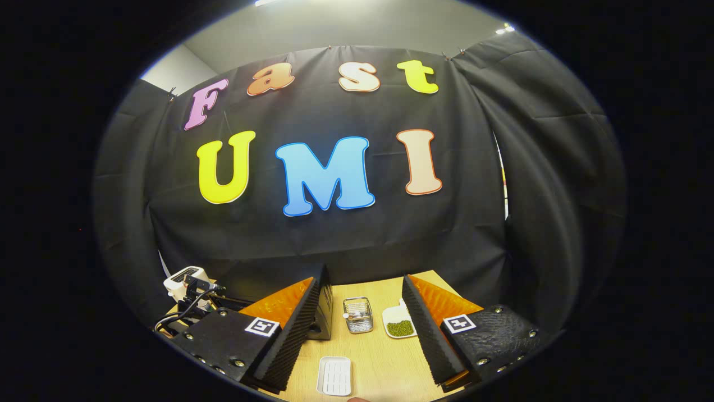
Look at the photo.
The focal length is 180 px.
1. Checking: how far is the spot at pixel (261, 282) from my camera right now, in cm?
Relative to the camera, the spot at pixel (261, 282) sits at a depth of 40.5cm.
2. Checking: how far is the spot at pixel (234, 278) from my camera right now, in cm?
Relative to the camera, the spot at pixel (234, 278) sits at a depth of 41.2cm.
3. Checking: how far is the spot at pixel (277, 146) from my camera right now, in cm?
Relative to the camera, the spot at pixel (277, 146) sits at a depth of 61.0cm.
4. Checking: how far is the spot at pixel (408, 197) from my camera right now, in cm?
Relative to the camera, the spot at pixel (408, 197) sits at a depth of 67.8cm.
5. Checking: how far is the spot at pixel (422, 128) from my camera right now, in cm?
Relative to the camera, the spot at pixel (422, 128) sits at a depth of 66.7cm.
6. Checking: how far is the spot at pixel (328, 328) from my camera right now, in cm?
Relative to the camera, the spot at pixel (328, 328) sits at a depth of 35.7cm.
